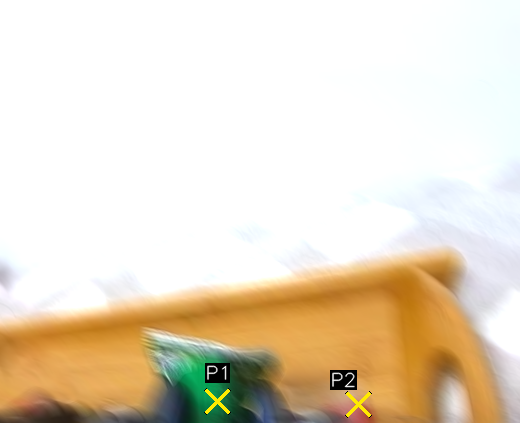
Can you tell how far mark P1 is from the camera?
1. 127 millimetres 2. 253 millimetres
1

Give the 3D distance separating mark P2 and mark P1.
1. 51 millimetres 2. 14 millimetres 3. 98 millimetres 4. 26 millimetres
3

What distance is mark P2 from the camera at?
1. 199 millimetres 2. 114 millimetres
1

